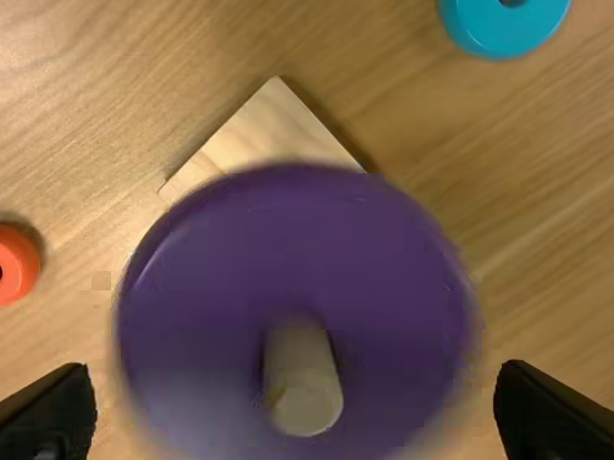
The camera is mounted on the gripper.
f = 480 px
- Taking depth into account, what's the distance between point (470, 118) and point (564, 28), in cm? Number only.
= 6.6
- Which one is more in the foreground, point (371, 4) or point (79, 377)?
= point (79, 377)
- How far is point (346, 64) to point (546, 266), in cm? Number only.
= 17.2
- How long would a straight line from point (451, 131) to point (371, 4) be, in cm? Number only.
= 7.8
- How much distance separates the camera from point (546, 266), in cm? Number only.
= 29.4
- Tell me how far into the scene point (346, 64) sits, measured from the camera. Answer in cm. Number only.
= 24.5
- From where this photo was taken, how far away is point (470, 118), in cm? Number only.
= 26.1
